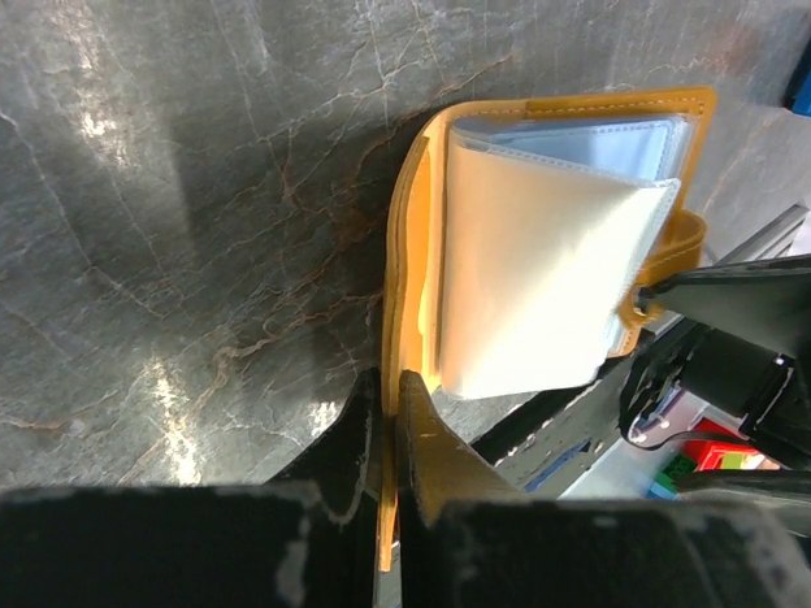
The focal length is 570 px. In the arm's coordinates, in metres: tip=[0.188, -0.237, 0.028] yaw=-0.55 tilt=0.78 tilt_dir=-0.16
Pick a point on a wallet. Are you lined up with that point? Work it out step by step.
Wallet: at (541, 224)
Spot straight below the gripper: (336, 342)
Error right in the image ≈ 0.045 m
Error up in the image ≈ 0.034 m
Image right, in the arm's axes = (cos(yaw), sin(yaw)) = (cos(-0.55), sin(-0.55)) = (0.853, -0.523)
Image up, in the arm's axes = (-sin(yaw), cos(yaw)) = (0.523, 0.853)
Move = error right × image right + error up × image up = 0.045 × (0.853, -0.523) + 0.034 × (0.523, 0.853) = (0.056, 0.005) m
New position = tip + move = (0.188, -0.237) + (0.056, 0.005) = (0.244, -0.232) m
Length of the move = √(0.056² + 0.005²) = 0.056 m
Lined up (within 0.02 m)? 0.056 ≥ 0.02, so no
